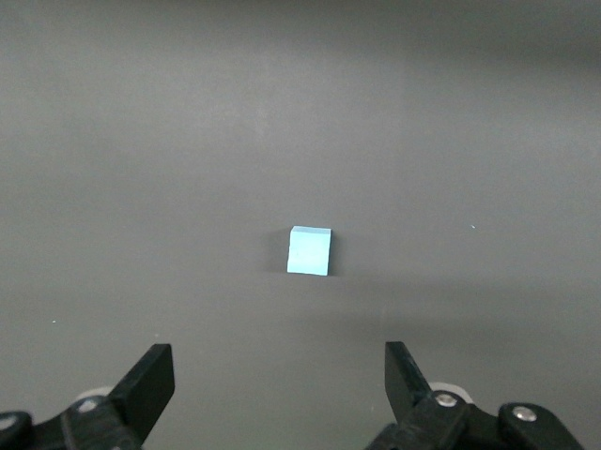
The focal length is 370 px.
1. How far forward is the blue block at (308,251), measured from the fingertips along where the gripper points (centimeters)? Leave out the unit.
35.3
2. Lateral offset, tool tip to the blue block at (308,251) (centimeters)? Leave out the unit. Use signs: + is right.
1.7
